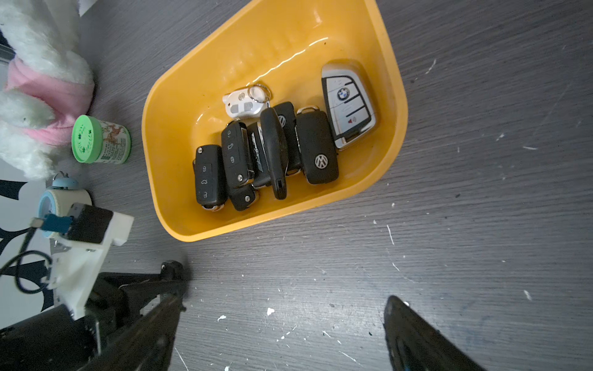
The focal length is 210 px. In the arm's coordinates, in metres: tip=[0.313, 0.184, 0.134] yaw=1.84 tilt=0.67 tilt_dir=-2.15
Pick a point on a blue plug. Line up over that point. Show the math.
Blue plug: pixel (54, 223)
Where the gripper would land: (346, 244)
Offset right in the image ≈ -0.221 m
Offset up in the image ≈ 0.021 m
Image right, in the arm's axes = (cos(yaw), sin(yaw)) = (cos(1.84), sin(1.84)) = (-0.266, 0.964)
Image up, in the arm's axes = (-sin(yaw), cos(yaw)) = (-0.964, -0.266)
Move = offset right × image right + offset up × image up = -0.221 × (-0.266, 0.964) + 0.021 × (-0.964, -0.266) = (0.039, -0.219) m
Goal = tip + move = (0.313, 0.184) + (0.039, -0.219) = (0.352, -0.035) m
Distance to move = √(0.039² + (-0.219)²) = 0.222 m
Lined up already (within 0.02 m)? 0.222 ≥ 0.02, so no
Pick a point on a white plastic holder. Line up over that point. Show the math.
White plastic holder: pixel (81, 266)
Where the gripper would land: (346, 244)
Offset right in the image ≈ -0.212 m
Offset up in the image ≈ -0.017 m
Image right, in the arm's axes = (cos(yaw), sin(yaw)) = (cos(1.84), sin(1.84)) = (-0.266, 0.964)
Image up, in the arm's axes = (-sin(yaw), cos(yaw)) = (-0.964, -0.266)
Move = offset right × image right + offset up × image up = -0.212 × (-0.266, 0.964) + (-0.017) × (-0.964, -0.266) = (0.073, -0.200) m
Goal = tip + move = (0.313, 0.184) + (0.073, -0.200) = (0.386, -0.016) m
Distance to move = √(0.073² + (-0.200)²) = 0.213 m
Lined up already (within 0.02 m)? 0.213 ≥ 0.02, so no
